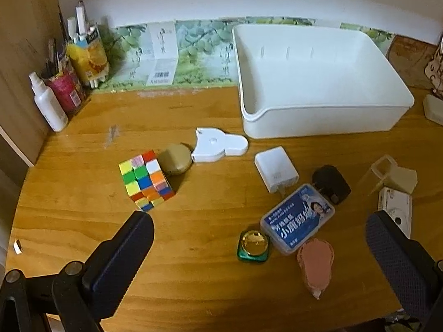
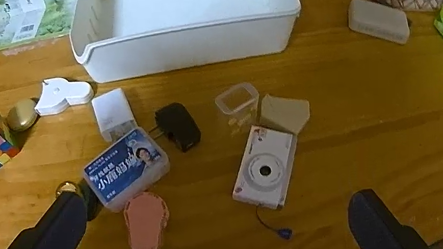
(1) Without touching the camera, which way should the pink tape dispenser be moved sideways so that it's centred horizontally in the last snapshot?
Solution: right
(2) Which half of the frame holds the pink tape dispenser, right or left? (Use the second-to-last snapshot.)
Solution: right
